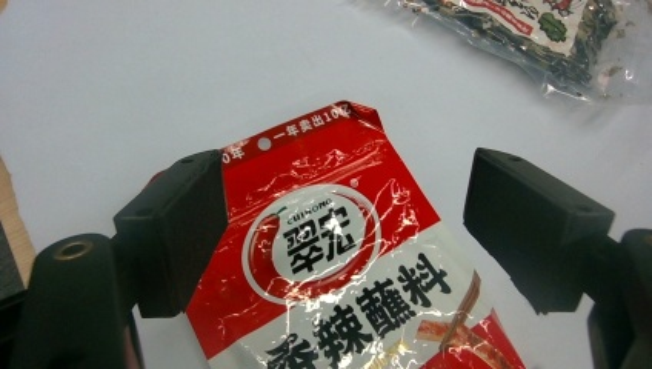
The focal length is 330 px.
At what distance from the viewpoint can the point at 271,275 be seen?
18.6 cm

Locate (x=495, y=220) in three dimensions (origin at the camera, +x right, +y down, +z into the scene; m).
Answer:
(0.046, 0.010, 0.089)

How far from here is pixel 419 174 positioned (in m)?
0.23

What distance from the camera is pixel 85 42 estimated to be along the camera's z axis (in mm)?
238

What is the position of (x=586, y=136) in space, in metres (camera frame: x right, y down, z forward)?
(0.207, -0.038, 0.261)

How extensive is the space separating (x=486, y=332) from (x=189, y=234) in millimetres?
168

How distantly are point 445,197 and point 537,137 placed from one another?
0.326 ft

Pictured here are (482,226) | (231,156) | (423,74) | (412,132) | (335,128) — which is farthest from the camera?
(423,74)

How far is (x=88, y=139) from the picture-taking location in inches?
8.20

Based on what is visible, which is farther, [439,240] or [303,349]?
[439,240]

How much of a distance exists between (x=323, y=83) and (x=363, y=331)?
0.562ft

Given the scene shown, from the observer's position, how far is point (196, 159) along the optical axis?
9.6cm

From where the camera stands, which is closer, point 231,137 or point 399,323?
point 399,323

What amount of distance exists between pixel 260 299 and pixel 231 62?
17.1 centimetres

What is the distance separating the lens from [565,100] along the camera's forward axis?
27.3 cm

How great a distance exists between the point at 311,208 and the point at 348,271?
4.3cm

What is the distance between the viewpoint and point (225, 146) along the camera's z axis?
0.22 m

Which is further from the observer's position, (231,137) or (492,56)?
(492,56)

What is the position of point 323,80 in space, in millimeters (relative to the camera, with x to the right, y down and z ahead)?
(-1, -78, 251)

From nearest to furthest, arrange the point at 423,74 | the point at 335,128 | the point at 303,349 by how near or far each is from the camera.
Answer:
the point at 303,349 < the point at 335,128 < the point at 423,74

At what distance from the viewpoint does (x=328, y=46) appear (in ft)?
0.87

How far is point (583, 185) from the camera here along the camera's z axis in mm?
241

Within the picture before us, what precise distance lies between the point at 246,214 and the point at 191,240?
110 millimetres
